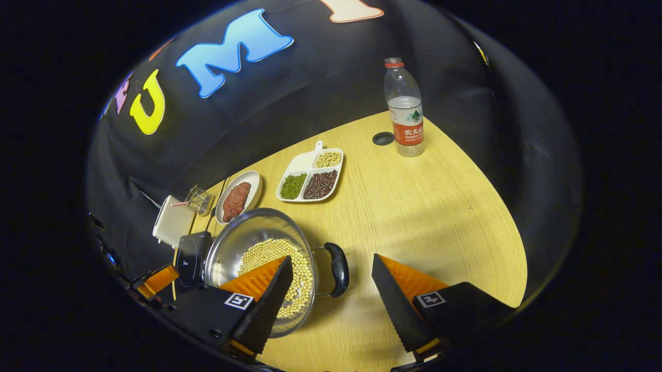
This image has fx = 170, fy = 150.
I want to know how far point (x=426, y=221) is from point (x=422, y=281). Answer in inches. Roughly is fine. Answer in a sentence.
Point (x=422, y=281) lies at a distance from point (x=426, y=221) of about 6 in.

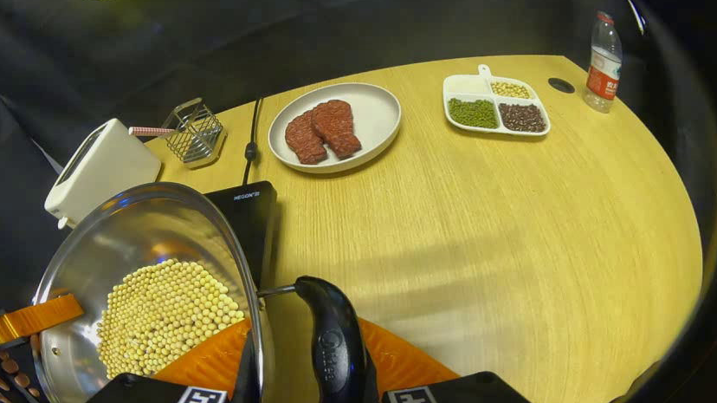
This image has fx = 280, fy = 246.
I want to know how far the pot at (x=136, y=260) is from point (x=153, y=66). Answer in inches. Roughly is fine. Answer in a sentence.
Point (x=153, y=66) lies at a distance from the pot at (x=136, y=260) of about 20 in.

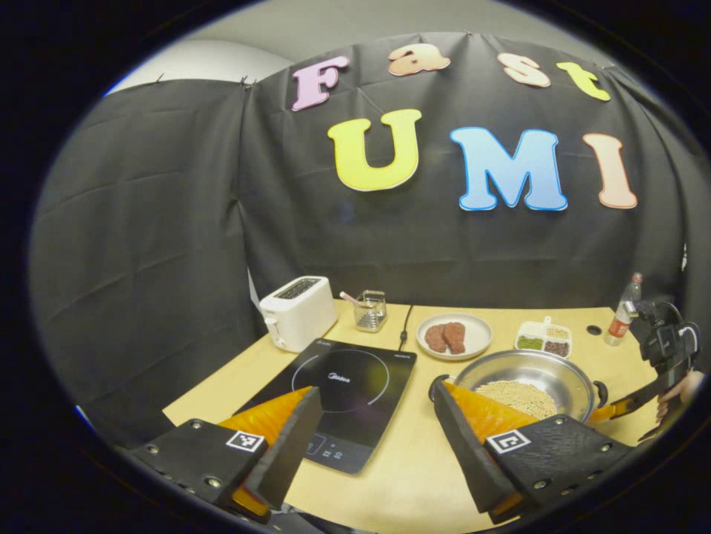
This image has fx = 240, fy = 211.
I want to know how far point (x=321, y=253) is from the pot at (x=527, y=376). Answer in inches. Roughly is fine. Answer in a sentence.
The pot at (x=527, y=376) lies at a distance from point (x=321, y=253) of about 32 in.

